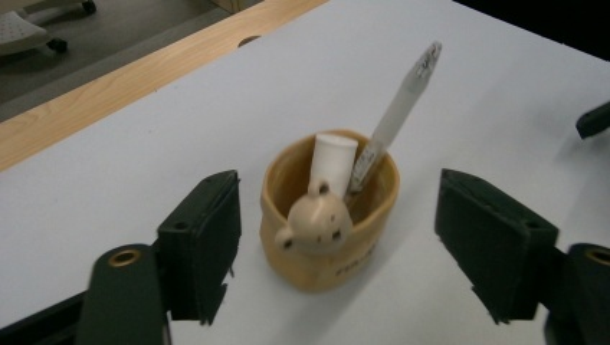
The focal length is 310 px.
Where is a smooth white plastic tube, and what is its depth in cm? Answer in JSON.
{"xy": [335, 147], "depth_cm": 17.4}
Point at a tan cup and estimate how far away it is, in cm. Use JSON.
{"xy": [314, 272], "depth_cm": 17.8}
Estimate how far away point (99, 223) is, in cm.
24.1
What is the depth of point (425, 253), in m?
0.228
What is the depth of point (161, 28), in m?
1.521
